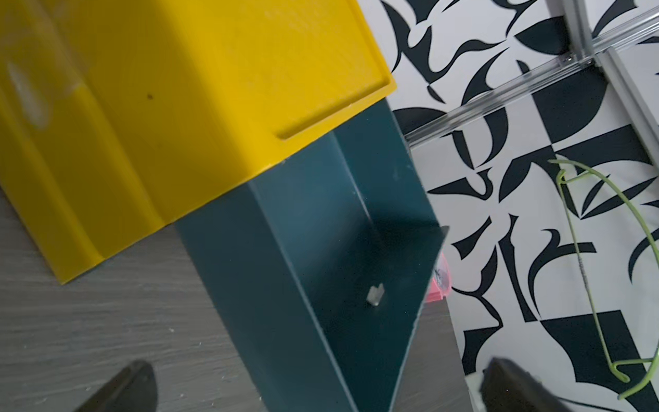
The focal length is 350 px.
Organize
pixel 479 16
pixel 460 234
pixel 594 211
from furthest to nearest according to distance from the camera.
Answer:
pixel 460 234
pixel 594 211
pixel 479 16

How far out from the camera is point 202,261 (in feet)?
0.547

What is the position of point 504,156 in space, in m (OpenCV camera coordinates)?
(0.408, -0.111, 0.837)

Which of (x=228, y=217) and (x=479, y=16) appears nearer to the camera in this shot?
(x=228, y=217)

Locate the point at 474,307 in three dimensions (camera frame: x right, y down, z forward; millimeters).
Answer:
(326, 213, 823)

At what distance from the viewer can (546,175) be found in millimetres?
776

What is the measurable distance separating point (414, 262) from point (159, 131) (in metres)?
0.192

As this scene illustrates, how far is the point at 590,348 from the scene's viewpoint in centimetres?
68.9

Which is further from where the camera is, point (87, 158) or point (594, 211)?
point (594, 211)

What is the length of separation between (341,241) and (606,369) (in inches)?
26.33

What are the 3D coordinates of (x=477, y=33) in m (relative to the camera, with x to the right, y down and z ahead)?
(0.288, -0.319, 0.682)

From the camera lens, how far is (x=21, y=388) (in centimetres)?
22.0

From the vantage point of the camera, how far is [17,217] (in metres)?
0.240

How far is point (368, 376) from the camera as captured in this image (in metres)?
0.178

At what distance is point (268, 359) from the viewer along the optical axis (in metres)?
0.168

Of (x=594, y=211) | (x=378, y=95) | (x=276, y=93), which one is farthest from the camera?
(x=594, y=211)

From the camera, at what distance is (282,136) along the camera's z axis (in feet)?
0.457

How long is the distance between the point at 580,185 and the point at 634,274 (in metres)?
0.175

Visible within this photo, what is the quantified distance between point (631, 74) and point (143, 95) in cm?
91.7

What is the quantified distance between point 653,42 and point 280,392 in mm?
931

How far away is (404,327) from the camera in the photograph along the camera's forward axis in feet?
0.649

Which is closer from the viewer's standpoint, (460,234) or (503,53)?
(503,53)

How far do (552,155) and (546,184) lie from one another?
62 mm
